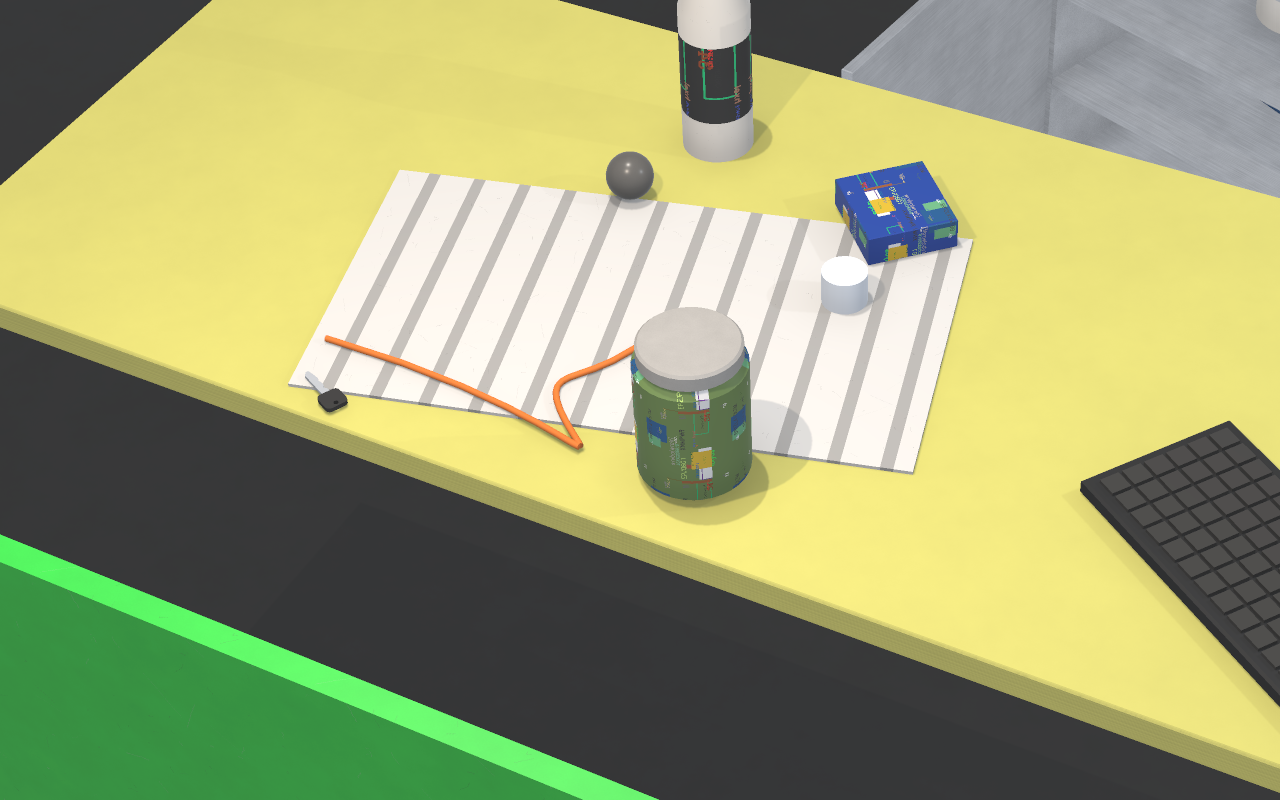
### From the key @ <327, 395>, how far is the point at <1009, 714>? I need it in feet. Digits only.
4.0

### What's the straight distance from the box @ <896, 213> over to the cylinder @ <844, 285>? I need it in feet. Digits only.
0.3

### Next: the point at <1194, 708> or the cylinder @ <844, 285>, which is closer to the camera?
point at <1194, 708>

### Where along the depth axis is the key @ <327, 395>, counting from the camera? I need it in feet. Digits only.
6.6

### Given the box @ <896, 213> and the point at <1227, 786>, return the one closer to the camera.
box @ <896, 213>

